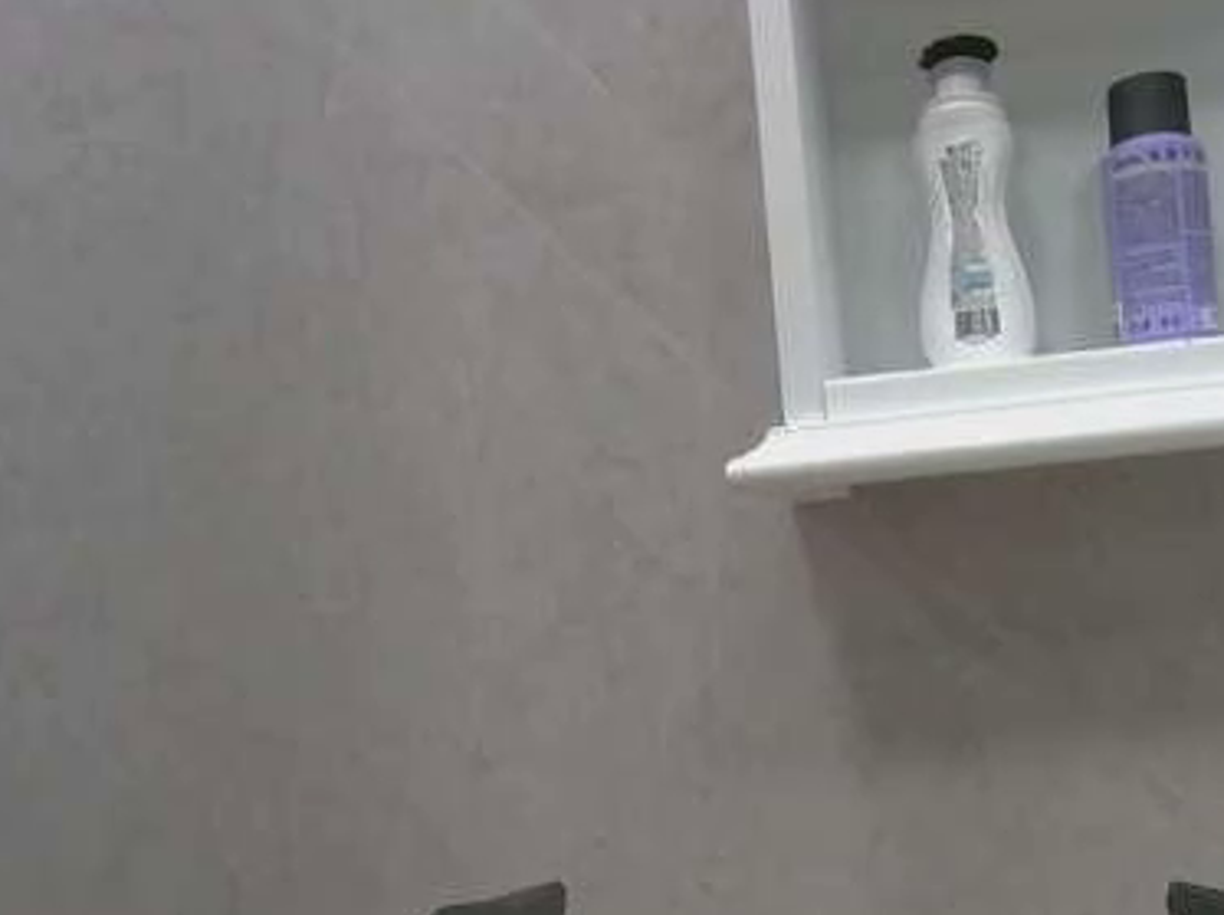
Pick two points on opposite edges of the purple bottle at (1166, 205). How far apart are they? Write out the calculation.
Physical span ≈ 4.2 cm
Endpoints: (1108, 210), (1210, 203)
Span in pixels = √((1210 − 1108)² + (210 − 203)²) = 102 px
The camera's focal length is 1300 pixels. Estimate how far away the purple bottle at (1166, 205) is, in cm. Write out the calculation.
Distance = focal length × physical span / span in pixels = 1300 × 4.2 / 102 = 53.5 cm
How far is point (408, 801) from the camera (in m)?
0.681
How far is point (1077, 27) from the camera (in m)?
0.595
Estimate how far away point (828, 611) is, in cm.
63.3
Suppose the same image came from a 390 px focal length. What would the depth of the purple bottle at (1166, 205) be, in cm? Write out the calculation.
Distance = focal length × physical span / span in pixels = 390 × 4.2 / 102 = 16.1 cm
